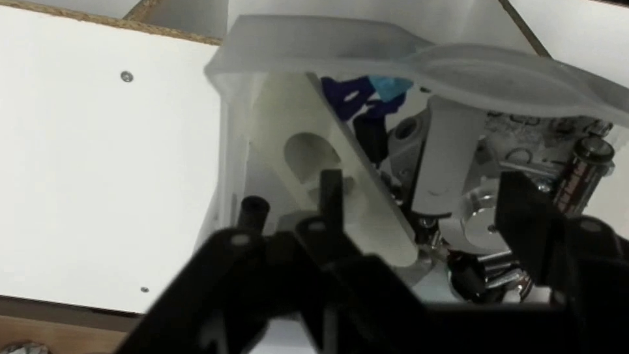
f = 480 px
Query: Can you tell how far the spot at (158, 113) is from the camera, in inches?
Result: Estimated at 12.8 in.
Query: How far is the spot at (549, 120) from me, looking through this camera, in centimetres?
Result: The spot at (549, 120) sits about 17.3 cm away.
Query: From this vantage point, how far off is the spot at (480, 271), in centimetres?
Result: The depth is 21.6 cm.
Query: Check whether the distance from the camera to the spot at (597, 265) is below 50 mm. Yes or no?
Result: no
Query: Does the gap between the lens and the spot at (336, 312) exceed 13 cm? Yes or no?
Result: no
